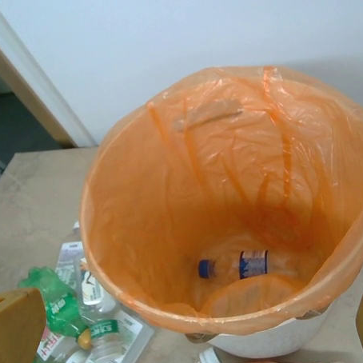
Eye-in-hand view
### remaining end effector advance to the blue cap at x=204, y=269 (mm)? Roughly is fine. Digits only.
318

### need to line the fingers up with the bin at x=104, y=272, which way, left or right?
left

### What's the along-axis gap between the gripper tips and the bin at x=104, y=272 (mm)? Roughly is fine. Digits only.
122

